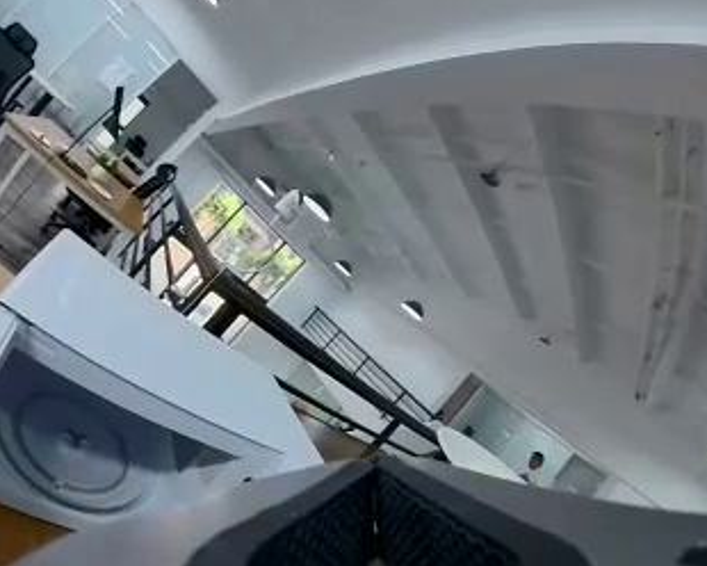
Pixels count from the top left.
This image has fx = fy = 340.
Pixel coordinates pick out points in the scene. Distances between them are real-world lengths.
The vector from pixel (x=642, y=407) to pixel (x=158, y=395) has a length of 6.74 m.
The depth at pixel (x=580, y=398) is 5.10 m.
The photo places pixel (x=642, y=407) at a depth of 4.47 m.
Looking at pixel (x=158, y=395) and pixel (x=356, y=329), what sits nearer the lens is pixel (x=158, y=395).
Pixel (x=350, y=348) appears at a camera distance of 6.06 m.
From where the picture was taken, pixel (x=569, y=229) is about 3.16 m away.
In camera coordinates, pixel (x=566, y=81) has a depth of 0.83 m.
